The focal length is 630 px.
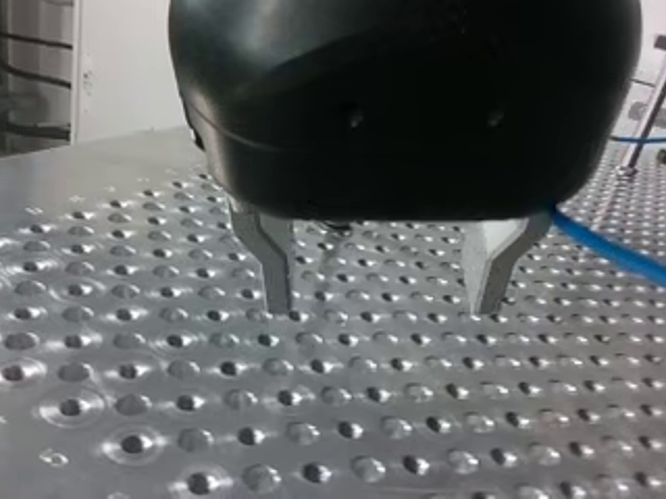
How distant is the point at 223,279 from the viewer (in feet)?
0.763

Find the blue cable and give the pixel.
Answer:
(664, 275)

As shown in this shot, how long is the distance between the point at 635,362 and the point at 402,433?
0.119m

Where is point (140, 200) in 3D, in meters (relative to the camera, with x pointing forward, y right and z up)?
(0.278, -0.084, 0.021)

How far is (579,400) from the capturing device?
0.701 ft

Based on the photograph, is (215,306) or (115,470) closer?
(115,470)

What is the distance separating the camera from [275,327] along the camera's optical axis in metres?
0.212

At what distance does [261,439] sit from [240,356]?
0.035m

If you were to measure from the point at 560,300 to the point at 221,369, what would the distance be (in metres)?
0.167

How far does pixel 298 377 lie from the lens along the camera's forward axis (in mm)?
191

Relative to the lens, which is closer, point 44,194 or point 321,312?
point 321,312

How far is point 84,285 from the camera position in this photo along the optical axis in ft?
0.685

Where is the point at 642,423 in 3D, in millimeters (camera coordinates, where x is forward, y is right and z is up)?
(209, 103, -58)

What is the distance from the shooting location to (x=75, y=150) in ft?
1.029

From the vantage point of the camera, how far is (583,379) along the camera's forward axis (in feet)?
0.741

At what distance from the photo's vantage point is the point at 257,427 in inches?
6.58

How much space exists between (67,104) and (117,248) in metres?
1.881

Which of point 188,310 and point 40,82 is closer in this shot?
point 188,310
